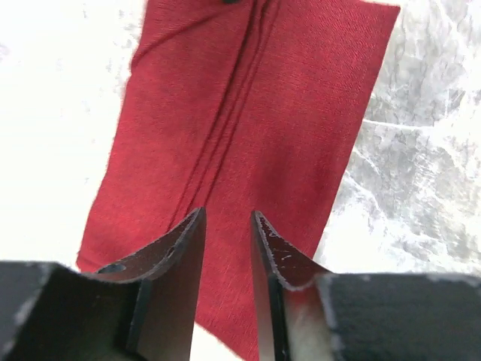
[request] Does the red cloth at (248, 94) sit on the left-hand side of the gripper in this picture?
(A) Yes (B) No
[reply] (B) No
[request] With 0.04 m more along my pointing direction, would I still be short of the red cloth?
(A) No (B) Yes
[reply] (B) Yes
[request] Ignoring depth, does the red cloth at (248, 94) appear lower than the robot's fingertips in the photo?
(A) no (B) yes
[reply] (A) no
